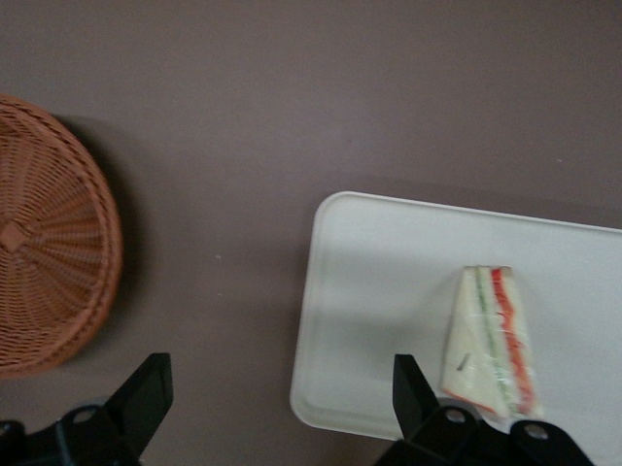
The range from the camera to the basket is 413 mm.
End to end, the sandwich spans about 143 mm.
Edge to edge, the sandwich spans 87 mm.
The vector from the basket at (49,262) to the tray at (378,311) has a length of 366 mm.
